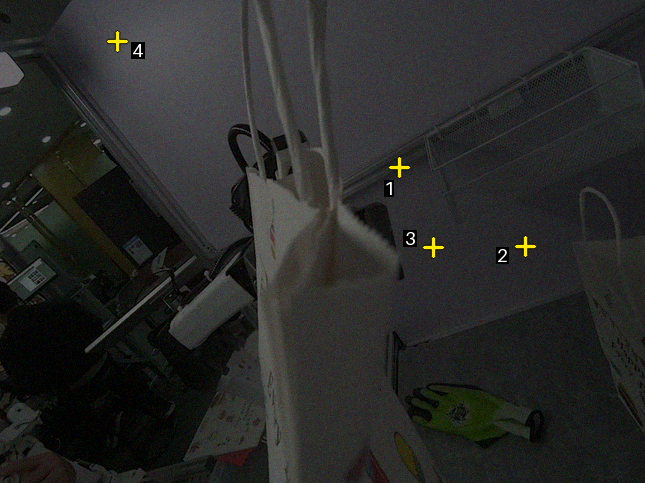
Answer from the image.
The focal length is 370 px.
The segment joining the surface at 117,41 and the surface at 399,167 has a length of 58.3 cm.
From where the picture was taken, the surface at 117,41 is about 71.9 cm away.
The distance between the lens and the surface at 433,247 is 77.4 cm.
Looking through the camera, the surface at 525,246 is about 73.6 cm away.
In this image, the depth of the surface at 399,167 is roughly 70.7 cm.
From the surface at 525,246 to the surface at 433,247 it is 17.0 cm.
